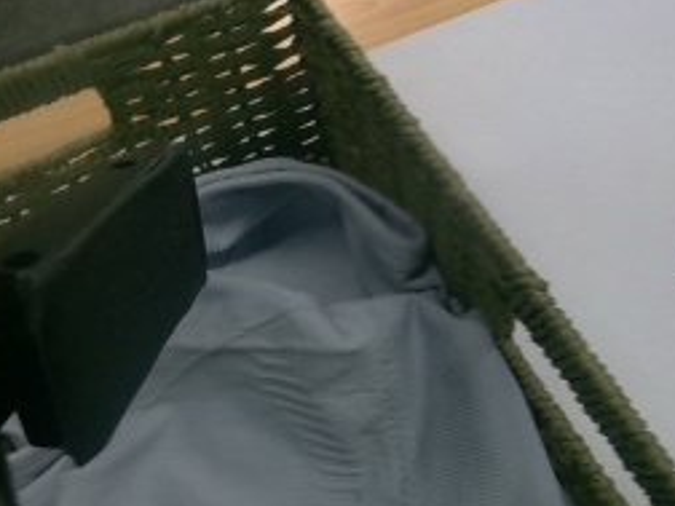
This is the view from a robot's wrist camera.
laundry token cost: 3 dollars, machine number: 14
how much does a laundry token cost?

A laundry token costs 3 dollars.

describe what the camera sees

A grey-blue piece of fabric lies in a green woven basket, with a black gripper part on the left and a pale surface and some light wood outside.

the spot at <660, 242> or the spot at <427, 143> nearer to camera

spot at <427, 143>

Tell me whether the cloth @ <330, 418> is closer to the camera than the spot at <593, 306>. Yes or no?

yes

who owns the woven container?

Can't tell from the photo

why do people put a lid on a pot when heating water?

It keeps the heat in so the water boils sooner.

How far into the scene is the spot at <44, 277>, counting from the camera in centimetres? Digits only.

6.6

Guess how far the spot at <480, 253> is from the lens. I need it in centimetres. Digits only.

17.4

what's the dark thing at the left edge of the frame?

Probably part of the gripper

